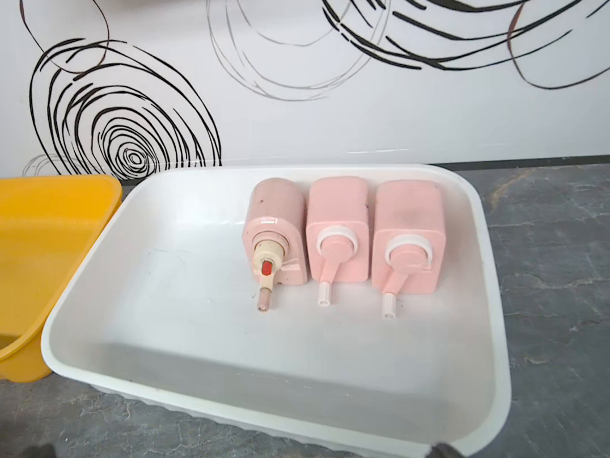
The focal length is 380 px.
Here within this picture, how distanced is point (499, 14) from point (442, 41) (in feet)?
0.17

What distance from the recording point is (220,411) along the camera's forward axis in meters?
0.24

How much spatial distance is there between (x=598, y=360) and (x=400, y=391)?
5.66 inches

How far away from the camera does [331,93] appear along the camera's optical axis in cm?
49.1

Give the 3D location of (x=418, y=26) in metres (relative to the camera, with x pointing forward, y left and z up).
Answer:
(0.440, -0.114, 0.199)

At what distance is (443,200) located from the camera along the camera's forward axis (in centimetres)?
36.5

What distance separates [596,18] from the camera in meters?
0.43

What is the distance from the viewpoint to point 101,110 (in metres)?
0.53

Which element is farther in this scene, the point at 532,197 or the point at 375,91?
the point at 375,91

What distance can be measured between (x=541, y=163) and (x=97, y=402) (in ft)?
1.77

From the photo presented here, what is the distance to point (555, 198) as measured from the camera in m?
0.44

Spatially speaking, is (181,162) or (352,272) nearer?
(352,272)

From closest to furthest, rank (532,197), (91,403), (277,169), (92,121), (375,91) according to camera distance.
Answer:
(91,403) < (277,169) < (532,197) < (375,91) < (92,121)

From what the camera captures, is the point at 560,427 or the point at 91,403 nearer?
the point at 560,427

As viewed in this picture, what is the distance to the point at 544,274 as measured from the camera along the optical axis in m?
0.38

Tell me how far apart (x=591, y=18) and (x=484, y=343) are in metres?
0.34

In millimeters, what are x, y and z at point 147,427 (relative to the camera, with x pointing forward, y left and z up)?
(305, 138, -161)

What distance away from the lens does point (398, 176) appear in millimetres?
388

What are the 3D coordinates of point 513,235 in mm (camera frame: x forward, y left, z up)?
(413, -197, -7)

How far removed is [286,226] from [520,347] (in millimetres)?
206

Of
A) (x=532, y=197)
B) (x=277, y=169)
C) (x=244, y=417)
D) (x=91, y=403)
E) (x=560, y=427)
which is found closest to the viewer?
(x=244, y=417)

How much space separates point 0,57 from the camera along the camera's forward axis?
49.3cm

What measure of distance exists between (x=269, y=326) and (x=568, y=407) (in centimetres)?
22.8
